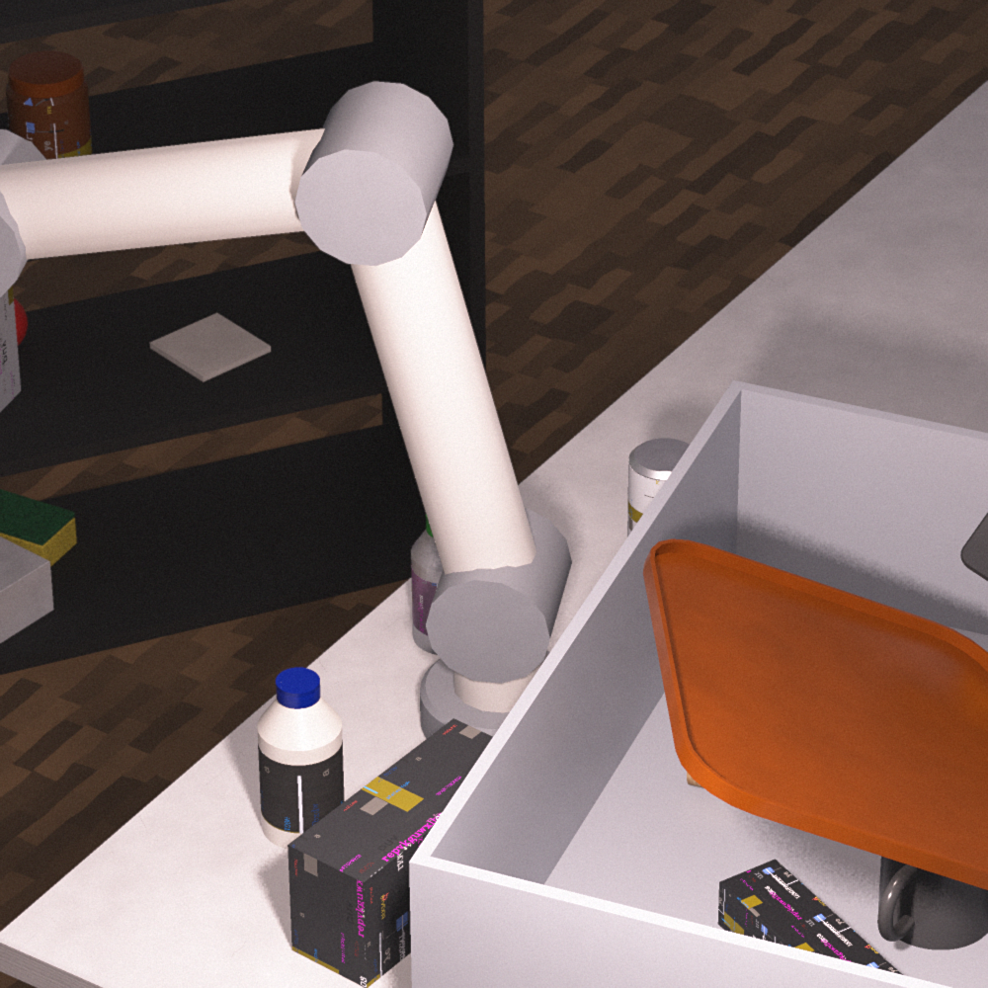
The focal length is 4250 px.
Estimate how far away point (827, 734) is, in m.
2.72
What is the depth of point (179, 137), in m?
4.05
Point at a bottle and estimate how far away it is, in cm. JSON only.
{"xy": [298, 758], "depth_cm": 285.6}
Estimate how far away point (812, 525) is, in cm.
310.8
